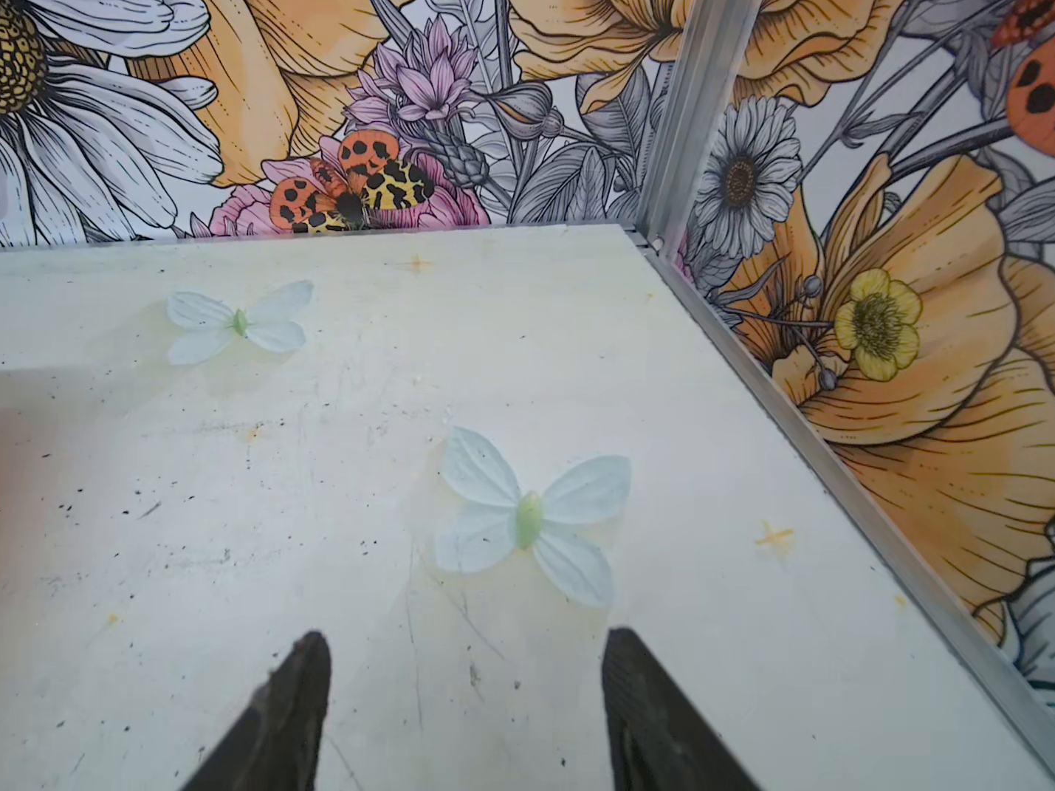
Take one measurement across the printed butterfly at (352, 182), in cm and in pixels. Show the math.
True size ≈ 13.5 cm
Edge pixels: (271, 217), (403, 161)
Size in the image = √((403 − 271)² + (217 − 161)²) = 143 px
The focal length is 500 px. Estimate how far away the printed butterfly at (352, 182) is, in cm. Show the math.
Distance = focal length × true size ÷ size in the image = 500 × 13.5 ÷ 143 = 47.2 cm
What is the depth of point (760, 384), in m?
0.331
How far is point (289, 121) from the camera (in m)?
0.428
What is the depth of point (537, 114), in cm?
45.5
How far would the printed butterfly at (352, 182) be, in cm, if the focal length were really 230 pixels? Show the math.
Distance = focal length × true size ÷ size in the image = 230 × 13.5 ÷ 143 = 21.7 cm
